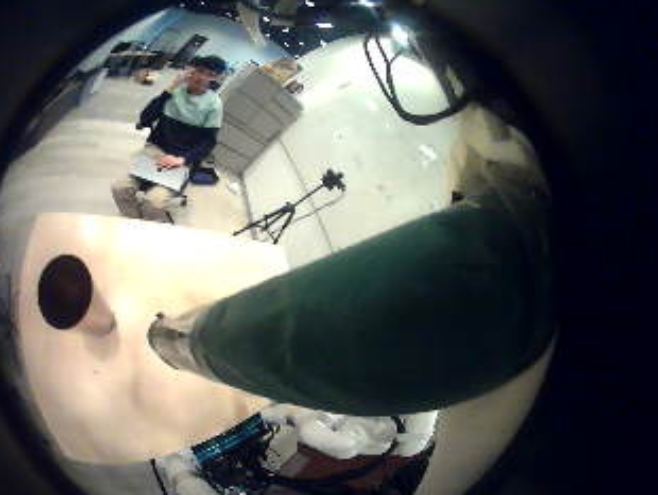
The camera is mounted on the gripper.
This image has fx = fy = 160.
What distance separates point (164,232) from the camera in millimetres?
Around 346 mm.
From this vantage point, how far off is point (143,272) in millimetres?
237 mm, roughly.
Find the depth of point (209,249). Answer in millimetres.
Its depth is about 497 mm.
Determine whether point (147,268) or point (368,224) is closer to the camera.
I'd say point (147,268).
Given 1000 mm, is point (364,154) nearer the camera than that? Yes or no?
no
